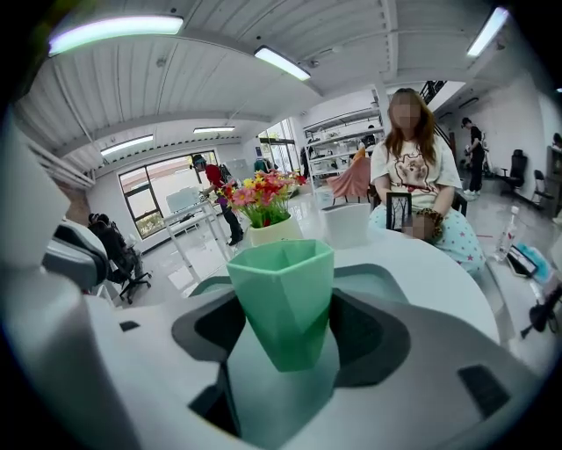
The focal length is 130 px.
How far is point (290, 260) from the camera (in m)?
0.104
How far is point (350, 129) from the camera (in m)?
2.735
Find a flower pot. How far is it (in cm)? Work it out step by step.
Position in the image: (287, 230)
Edges: (249, 235), (299, 227)
Size in the image = sqrt((299 - 249)^2 + (235 - 227)^2) = 51 px
Real size ≈ 11.1 cm
Distance from the camera = focal length * real size / size in the image = 130 * 11.1 / 51 = 28.3 cm
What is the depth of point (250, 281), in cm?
6.3
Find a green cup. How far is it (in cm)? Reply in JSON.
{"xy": [282, 281], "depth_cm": 5.5}
